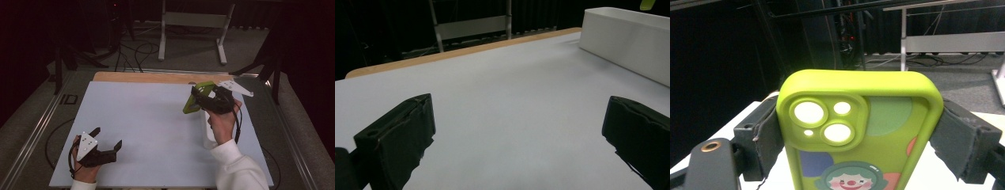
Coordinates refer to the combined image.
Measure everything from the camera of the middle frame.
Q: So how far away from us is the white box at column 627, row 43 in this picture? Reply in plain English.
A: Looking through the camera, the white box at column 627, row 43 is about 35.3 cm away.
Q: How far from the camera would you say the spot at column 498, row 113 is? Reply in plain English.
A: The camera sees the spot at column 498, row 113 at a depth of 26.5 cm.
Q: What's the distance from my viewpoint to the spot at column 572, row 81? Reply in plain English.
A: From the lens, the spot at column 572, row 81 is about 33.7 cm away.
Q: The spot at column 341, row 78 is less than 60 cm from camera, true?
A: no
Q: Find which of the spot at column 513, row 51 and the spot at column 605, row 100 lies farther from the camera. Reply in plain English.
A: Ranking the spot at column 513, row 51 and the spot at column 605, row 100 by depth, the farther comes out as the spot at column 513, row 51.
